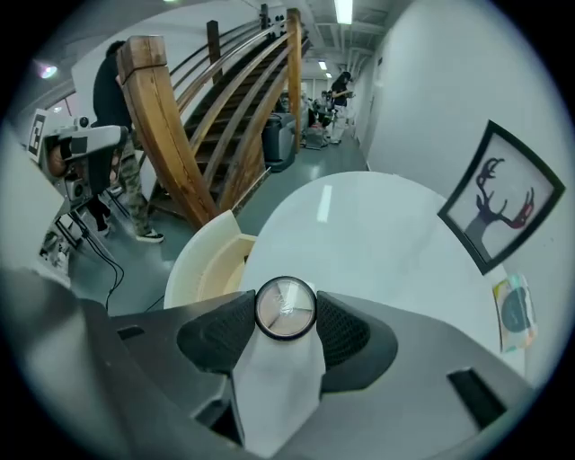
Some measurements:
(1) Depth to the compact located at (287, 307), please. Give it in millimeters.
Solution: 104
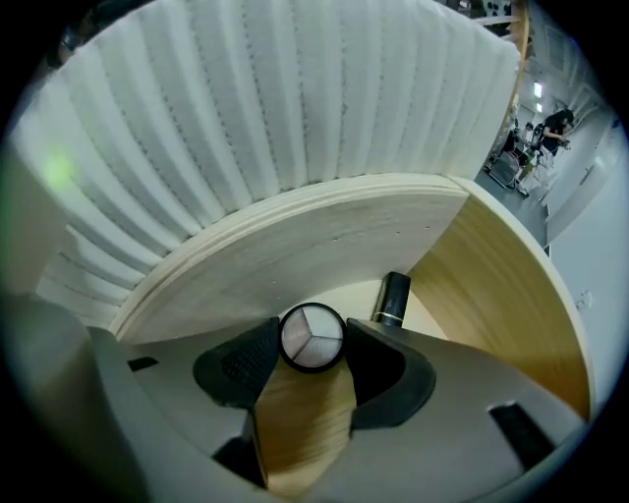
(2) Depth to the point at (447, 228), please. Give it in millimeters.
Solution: 72
